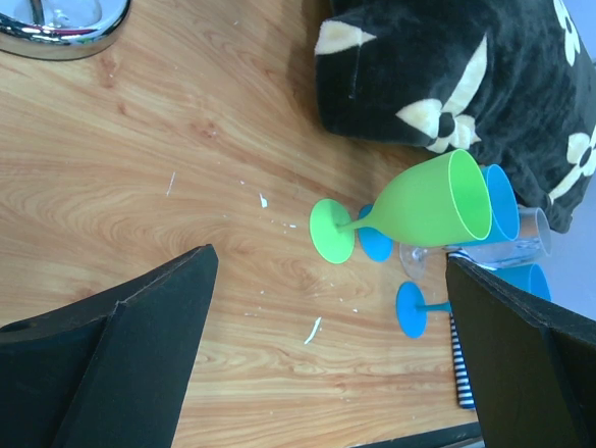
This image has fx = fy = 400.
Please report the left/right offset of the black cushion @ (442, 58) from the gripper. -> Close to 10.5 centimetres to the right.
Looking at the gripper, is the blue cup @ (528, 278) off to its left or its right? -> Pretty sure it's right.
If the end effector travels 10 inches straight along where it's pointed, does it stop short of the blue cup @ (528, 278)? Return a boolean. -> false
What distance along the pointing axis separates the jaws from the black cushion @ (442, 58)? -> It's 29.6 centimetres.
